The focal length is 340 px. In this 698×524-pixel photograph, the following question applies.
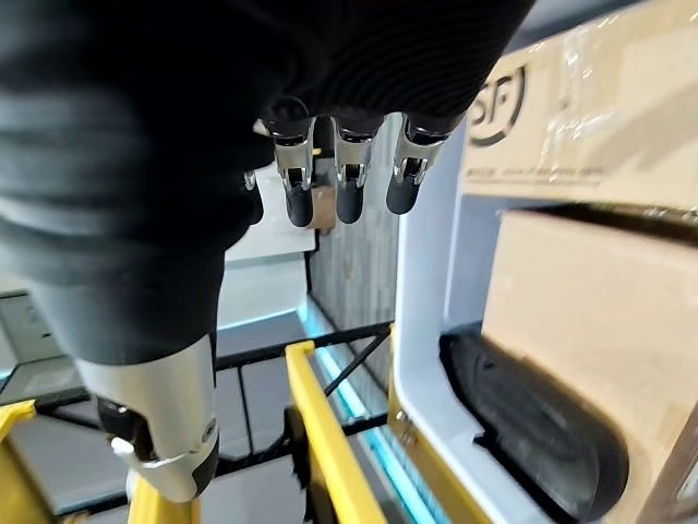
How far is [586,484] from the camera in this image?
327mm

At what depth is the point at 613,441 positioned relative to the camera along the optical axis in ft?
1.042

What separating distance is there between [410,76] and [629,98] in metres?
0.254

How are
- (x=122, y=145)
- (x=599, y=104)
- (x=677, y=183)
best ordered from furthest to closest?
(x=599, y=104) → (x=677, y=183) → (x=122, y=145)

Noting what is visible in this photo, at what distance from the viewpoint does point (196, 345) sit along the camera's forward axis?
0.224 feet

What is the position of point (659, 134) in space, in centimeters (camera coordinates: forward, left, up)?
(21.8, -20.9, 9.2)

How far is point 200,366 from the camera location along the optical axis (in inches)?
2.77

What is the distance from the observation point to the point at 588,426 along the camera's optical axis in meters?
0.334

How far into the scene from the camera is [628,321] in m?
0.298

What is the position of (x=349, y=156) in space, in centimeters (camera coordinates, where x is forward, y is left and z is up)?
(15.1, -0.7, 5.3)

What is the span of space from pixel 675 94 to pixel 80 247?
310mm

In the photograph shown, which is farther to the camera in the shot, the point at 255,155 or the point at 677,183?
the point at 677,183

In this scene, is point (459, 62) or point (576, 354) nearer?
point (459, 62)

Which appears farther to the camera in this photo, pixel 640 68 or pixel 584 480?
pixel 584 480

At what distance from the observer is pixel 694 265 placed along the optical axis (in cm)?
24.6

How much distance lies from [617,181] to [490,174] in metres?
0.126

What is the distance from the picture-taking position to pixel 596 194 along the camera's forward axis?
0.265 metres

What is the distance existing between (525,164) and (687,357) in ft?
0.654

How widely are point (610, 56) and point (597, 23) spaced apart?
27 millimetres

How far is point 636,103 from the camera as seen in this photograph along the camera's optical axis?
0.743ft

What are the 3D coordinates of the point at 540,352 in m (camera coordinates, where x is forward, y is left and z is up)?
(0.392, -0.236, -0.083)

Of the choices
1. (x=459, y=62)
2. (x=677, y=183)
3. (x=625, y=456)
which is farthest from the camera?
(x=625, y=456)
